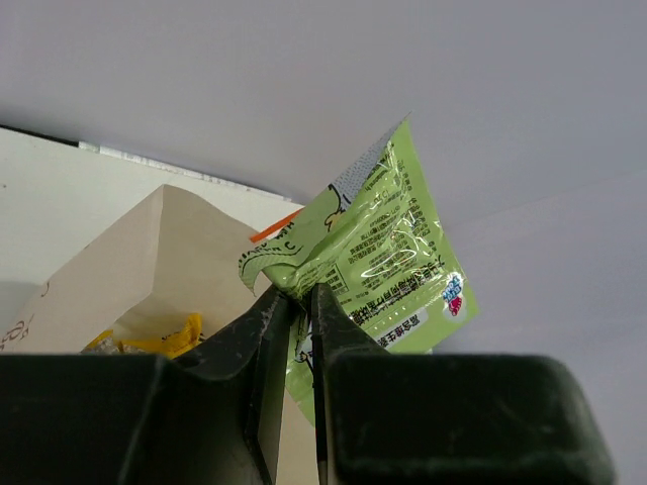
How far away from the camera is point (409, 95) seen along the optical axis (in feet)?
1.42

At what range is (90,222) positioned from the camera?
428 mm

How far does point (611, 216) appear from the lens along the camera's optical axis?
2.284 feet

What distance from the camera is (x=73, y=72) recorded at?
353 millimetres

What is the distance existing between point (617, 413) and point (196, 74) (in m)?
0.81

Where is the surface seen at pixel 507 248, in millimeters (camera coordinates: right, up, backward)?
(395, -4, -812)

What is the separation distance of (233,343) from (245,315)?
0.064ft

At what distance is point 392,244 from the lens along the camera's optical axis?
15.0cm

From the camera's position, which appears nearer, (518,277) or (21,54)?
(21,54)

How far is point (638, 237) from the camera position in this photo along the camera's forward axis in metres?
0.67

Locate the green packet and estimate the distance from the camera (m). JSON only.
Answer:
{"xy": [384, 263], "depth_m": 0.151}

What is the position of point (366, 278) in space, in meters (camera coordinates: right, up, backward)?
(0.019, -0.012, -0.150)

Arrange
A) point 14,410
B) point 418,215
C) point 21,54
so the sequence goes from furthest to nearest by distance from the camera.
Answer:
point 21,54 → point 418,215 → point 14,410

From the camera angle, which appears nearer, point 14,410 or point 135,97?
point 14,410

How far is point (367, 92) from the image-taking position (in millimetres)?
421

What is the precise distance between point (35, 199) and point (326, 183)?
1.252 ft

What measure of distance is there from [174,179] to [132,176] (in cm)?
5.4

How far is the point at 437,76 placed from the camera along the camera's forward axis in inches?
16.00
